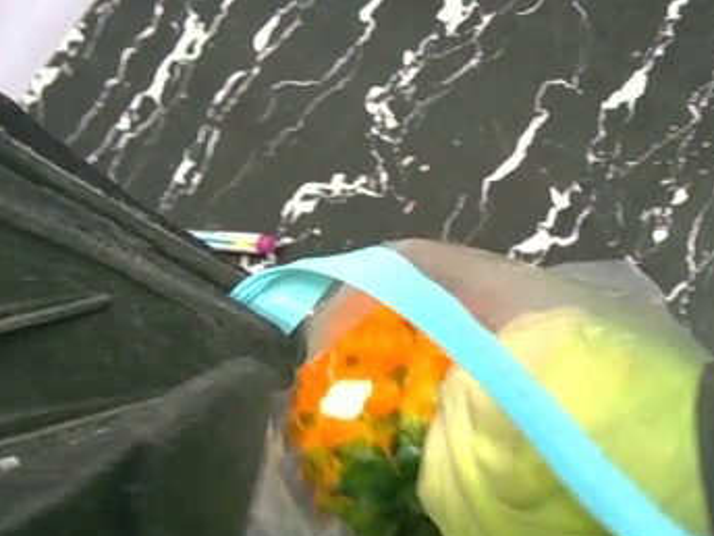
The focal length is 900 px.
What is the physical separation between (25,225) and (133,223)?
0.065 ft

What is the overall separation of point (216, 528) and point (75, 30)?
59.9 cm

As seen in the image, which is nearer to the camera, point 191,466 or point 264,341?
point 191,466

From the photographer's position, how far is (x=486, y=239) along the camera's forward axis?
47.0cm

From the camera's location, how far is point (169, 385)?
0.180 metres

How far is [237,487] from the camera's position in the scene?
0.138m

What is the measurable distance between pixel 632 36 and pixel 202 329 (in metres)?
0.369

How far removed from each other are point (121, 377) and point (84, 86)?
50.4cm

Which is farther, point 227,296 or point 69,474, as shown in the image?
point 227,296

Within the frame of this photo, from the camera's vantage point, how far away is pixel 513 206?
0.469 metres

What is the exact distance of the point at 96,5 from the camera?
0.666 m

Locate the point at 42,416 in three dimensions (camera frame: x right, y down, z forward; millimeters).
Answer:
(-58, 28, 183)

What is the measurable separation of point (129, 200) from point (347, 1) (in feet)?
1.355

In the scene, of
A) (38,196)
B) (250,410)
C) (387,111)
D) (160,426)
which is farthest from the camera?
(387,111)

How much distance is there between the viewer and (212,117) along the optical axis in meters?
0.584

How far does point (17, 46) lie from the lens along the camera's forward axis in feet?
2.207

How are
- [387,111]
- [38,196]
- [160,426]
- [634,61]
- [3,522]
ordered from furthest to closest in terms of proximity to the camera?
[387,111] > [634,61] > [38,196] > [160,426] > [3,522]

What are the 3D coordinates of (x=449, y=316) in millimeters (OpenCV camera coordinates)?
(17, 9, 164)

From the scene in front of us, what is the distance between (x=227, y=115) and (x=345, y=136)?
8.7 centimetres

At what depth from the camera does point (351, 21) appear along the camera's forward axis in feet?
1.838

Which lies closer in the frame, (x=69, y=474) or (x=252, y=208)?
(x=69, y=474)

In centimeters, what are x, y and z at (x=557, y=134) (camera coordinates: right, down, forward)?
(10.7, -7.2, 47.1)

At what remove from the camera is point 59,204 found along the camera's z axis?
0.566 ft
